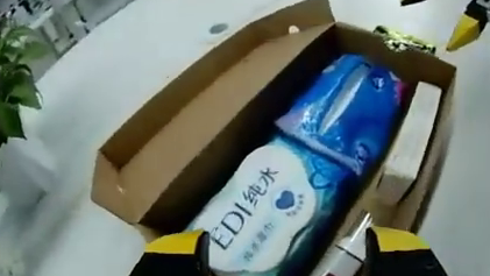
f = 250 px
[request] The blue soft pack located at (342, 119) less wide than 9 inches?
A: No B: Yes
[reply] B
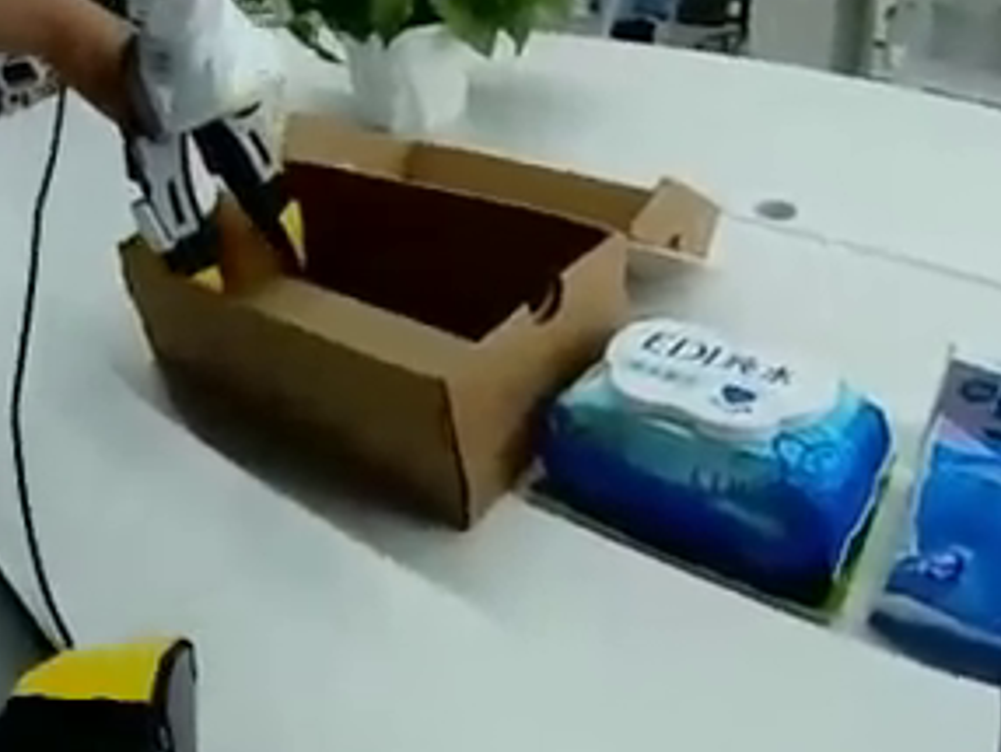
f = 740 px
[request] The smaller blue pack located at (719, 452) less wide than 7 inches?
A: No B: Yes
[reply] B
